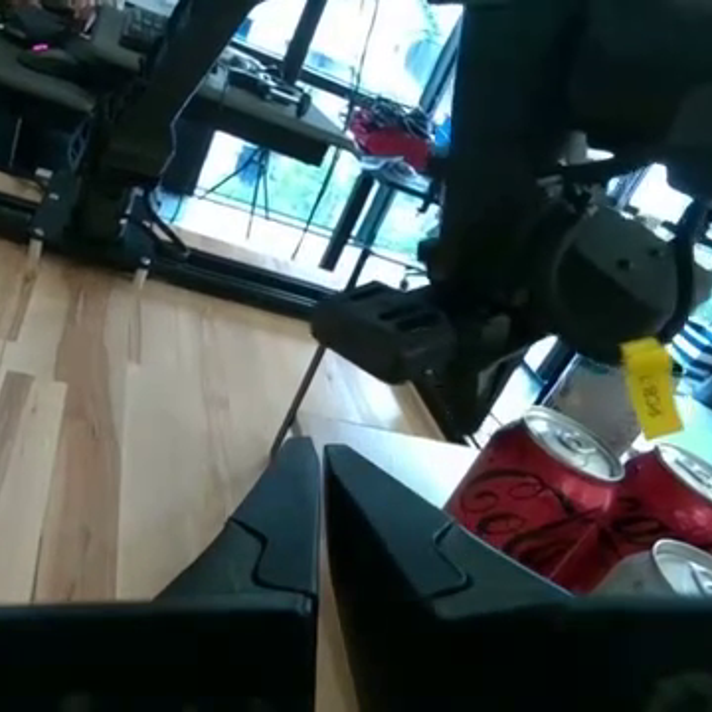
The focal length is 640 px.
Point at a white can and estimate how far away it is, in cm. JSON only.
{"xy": [588, 396], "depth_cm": 38.7}
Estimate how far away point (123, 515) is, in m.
0.395
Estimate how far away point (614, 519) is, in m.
0.346
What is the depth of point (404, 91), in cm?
344.8
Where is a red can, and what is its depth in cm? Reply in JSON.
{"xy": [531, 497], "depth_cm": 31.7}
